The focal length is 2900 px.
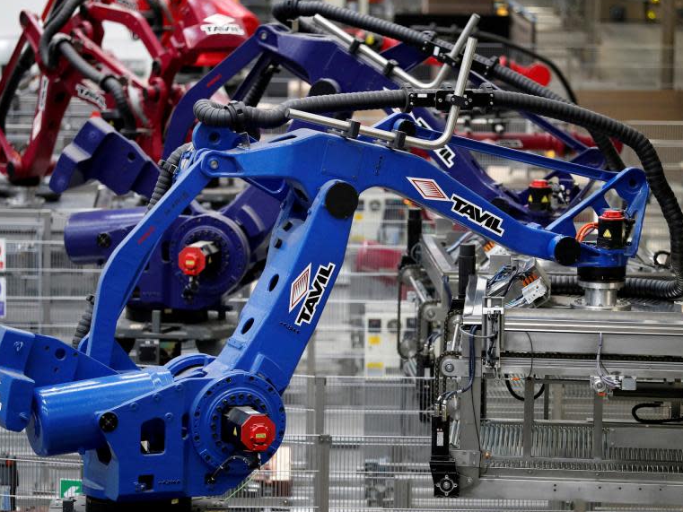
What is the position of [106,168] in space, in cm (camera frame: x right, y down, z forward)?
(-156, -59, 1934)

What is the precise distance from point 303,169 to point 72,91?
10776 millimetres

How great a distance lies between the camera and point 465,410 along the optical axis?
12754 mm

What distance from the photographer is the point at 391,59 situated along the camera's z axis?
18.4 m

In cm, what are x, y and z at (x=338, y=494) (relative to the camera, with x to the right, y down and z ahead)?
(-1, 119, 1449)

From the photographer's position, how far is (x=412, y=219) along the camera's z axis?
787 inches

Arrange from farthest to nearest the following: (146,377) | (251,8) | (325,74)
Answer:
(251,8) → (325,74) → (146,377)

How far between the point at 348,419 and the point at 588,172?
2.32 metres

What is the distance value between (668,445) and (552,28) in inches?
1165

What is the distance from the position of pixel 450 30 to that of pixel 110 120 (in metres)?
3.39

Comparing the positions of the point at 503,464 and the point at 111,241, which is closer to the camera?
the point at 503,464

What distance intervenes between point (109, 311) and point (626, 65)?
76.9ft

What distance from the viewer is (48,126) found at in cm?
2428

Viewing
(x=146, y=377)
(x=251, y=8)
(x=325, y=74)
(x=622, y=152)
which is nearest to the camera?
(x=146, y=377)

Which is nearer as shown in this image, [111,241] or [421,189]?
[421,189]

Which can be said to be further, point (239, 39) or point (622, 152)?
point (622, 152)

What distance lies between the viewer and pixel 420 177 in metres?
13.3

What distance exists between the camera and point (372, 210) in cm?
2394

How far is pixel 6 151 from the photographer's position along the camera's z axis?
24805mm

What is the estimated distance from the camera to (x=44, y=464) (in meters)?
14.4

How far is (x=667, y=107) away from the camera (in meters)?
33.3

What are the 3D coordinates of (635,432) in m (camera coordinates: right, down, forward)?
(1.35, 0.81, 13.27)

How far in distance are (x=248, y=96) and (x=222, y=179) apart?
811 cm
